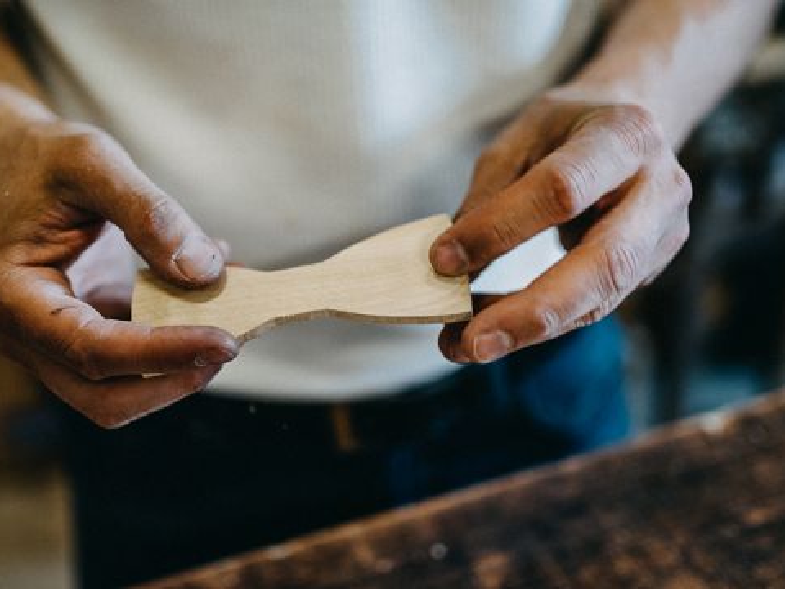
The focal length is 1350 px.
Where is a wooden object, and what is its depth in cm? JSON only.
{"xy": [322, 290], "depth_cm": 50.3}
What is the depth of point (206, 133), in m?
0.585
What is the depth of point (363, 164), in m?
0.585
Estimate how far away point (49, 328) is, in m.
0.478
